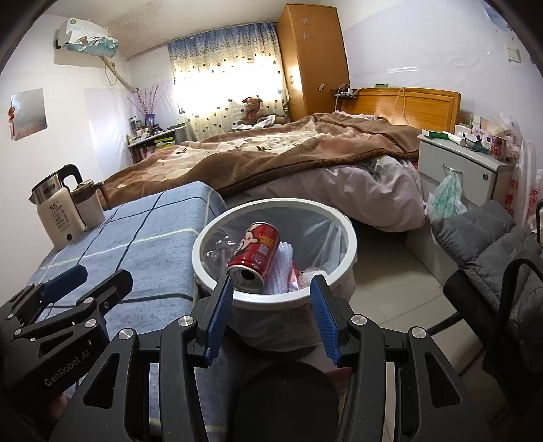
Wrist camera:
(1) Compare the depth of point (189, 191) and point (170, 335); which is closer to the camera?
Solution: point (170, 335)
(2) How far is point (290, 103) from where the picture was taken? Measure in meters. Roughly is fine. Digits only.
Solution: 2.38
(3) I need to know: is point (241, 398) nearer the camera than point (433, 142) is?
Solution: Yes.
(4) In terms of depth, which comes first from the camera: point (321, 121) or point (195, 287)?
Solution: point (195, 287)
